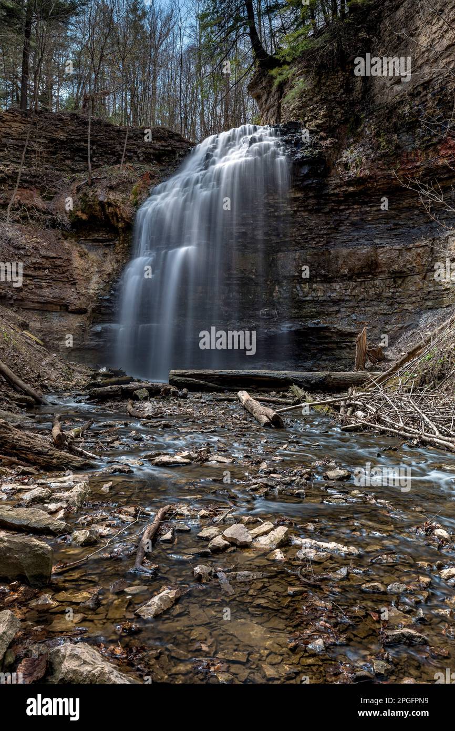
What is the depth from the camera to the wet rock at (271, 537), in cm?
229.9
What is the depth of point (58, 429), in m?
3.934
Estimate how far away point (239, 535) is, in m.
2.283
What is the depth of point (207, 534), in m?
2.348
